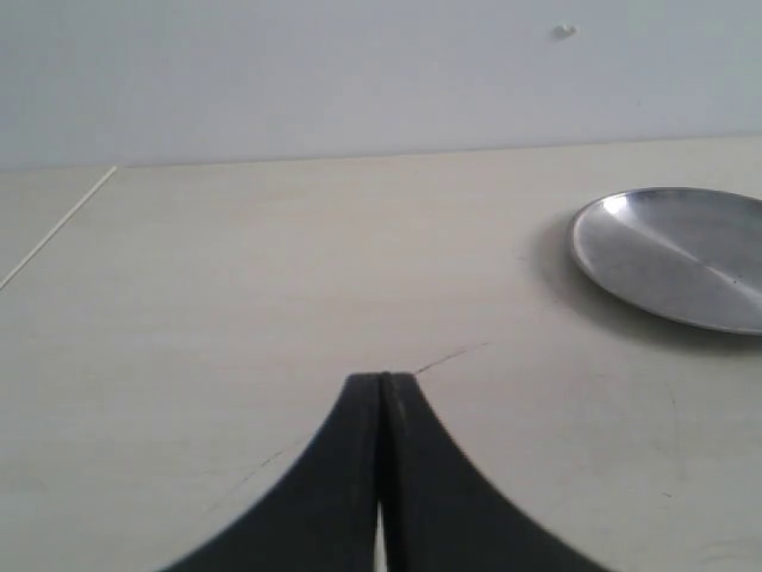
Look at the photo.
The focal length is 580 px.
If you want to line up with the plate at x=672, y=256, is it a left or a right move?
right
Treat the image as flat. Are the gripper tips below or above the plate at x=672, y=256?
below
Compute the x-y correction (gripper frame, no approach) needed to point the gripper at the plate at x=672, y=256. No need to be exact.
right: 23 centimeters, then down: 9 centimeters
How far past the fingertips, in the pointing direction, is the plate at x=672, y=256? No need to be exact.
34 centimeters
